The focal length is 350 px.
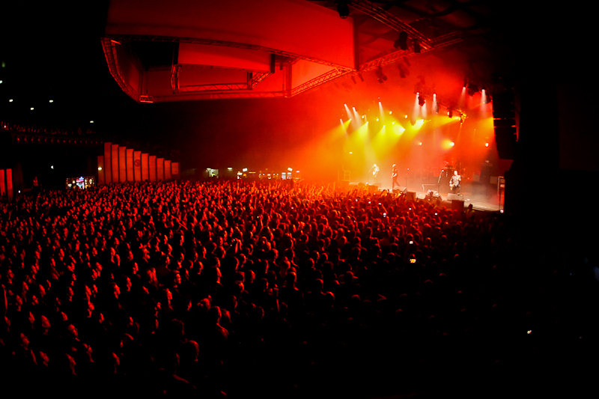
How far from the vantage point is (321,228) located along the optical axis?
6.38 metres

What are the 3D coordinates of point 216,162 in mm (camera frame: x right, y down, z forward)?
(-5348, -2372, 22312)

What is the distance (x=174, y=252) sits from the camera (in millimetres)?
5277

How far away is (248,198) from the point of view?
10.1m

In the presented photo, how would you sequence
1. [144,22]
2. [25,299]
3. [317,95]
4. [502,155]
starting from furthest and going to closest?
1. [317,95]
2. [502,155]
3. [144,22]
4. [25,299]

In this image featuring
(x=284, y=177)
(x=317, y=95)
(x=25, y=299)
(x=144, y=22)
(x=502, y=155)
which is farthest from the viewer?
(x=284, y=177)

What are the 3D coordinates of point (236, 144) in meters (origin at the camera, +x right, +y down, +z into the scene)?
(-4.06, -3.51, 22.17)

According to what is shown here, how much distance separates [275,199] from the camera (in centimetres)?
978

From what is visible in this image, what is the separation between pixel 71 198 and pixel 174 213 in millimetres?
3953

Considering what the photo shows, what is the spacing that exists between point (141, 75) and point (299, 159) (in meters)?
10.6

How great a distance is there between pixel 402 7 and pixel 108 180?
18277 mm

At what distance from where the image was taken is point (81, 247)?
516 cm

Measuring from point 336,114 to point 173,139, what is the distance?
1051 centimetres

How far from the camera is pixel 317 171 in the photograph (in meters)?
21.4

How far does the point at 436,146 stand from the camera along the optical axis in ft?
66.6

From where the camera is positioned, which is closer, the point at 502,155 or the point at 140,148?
the point at 502,155

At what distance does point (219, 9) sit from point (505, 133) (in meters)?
8.23

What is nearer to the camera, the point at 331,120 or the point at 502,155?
the point at 502,155

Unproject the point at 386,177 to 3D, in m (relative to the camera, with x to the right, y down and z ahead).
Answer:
(5.81, -1.50, 23.00)

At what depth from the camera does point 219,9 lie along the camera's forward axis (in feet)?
22.1

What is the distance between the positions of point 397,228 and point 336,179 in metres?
14.3

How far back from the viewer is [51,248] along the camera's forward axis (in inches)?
187

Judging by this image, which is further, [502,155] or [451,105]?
[451,105]
